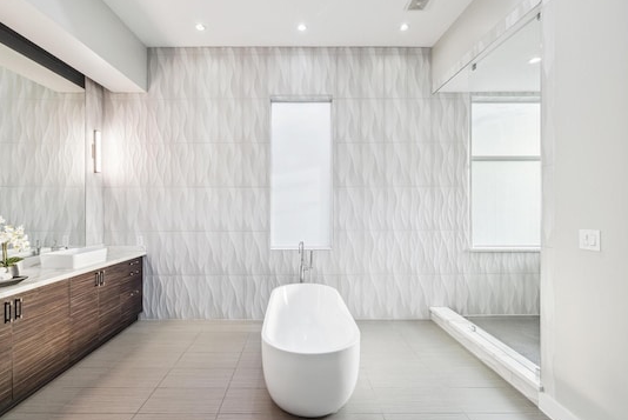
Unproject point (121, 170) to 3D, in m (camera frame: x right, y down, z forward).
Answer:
(-2.30, -0.48, 4.16)

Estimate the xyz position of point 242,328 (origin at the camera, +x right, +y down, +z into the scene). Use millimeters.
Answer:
(-812, 1346, 3977)

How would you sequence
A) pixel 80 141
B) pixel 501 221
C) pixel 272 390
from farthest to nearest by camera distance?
pixel 501 221
pixel 80 141
pixel 272 390

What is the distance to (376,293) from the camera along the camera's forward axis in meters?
4.32

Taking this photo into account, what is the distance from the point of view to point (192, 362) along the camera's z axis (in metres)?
3.11

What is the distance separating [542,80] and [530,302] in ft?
9.77

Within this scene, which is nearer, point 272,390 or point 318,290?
point 272,390

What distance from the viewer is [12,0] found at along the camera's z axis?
7.58 feet

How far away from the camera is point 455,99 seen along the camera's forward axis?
4.41 metres

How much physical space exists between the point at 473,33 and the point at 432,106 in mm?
1048

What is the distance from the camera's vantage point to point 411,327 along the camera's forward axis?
409 cm

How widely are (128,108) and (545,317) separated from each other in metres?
4.58

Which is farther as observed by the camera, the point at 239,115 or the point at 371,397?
the point at 239,115

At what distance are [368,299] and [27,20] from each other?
4099 mm

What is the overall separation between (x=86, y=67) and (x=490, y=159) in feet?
15.3

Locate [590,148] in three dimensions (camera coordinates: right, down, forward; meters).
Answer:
(1.55, -0.34, 2.08)

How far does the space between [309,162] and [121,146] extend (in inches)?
89.2

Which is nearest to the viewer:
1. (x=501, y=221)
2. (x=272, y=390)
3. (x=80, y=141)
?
(x=272, y=390)

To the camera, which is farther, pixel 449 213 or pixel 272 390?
pixel 449 213

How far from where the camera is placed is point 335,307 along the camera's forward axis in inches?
140

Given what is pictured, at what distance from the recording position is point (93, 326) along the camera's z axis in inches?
126

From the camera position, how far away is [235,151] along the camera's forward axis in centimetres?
425

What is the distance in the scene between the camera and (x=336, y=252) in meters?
4.31
